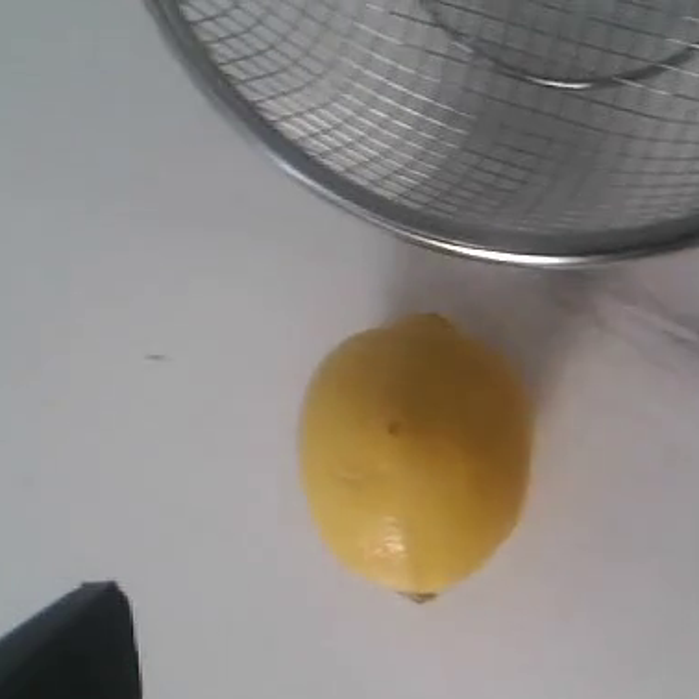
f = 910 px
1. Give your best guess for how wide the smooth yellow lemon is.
To fit around the smooth yellow lemon, the fingers should spread 5.9 cm.
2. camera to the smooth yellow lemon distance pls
The smooth yellow lemon appears at a camera distance of 19.8 cm.
